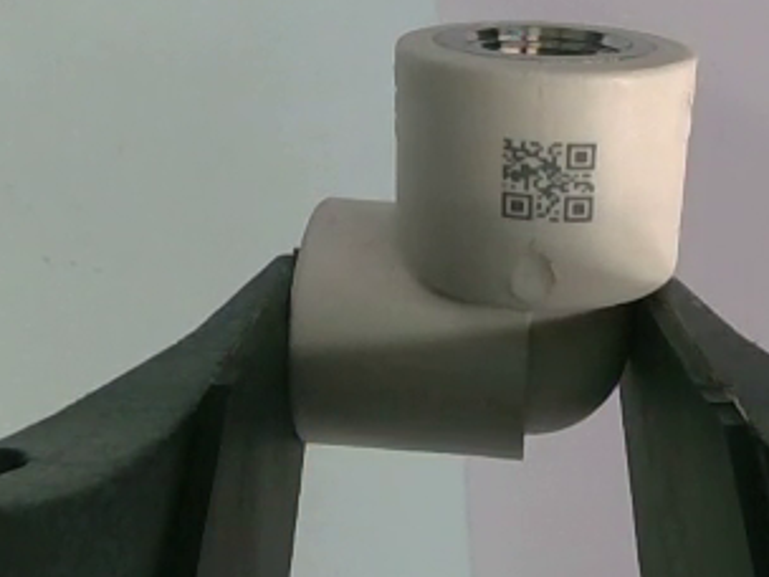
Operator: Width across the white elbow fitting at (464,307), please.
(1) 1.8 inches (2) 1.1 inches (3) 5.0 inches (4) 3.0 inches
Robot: (1)
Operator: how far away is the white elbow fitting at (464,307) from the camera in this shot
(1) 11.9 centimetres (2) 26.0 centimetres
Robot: (1)
